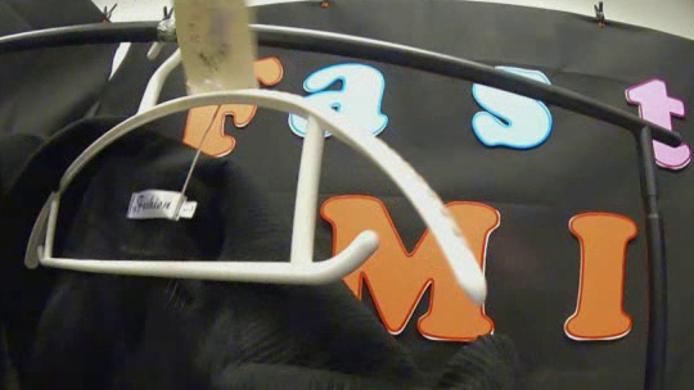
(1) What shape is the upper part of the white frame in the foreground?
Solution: It is a curved arch.
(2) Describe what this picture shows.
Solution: A white hanger-like frame and a dark garment with a small label are in front of a black backdrop decorated with colorful cutout letters, with a dark rail running across the top.
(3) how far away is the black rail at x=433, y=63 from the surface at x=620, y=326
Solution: about 79.4 cm
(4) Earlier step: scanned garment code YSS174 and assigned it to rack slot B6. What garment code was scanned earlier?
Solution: YSS174
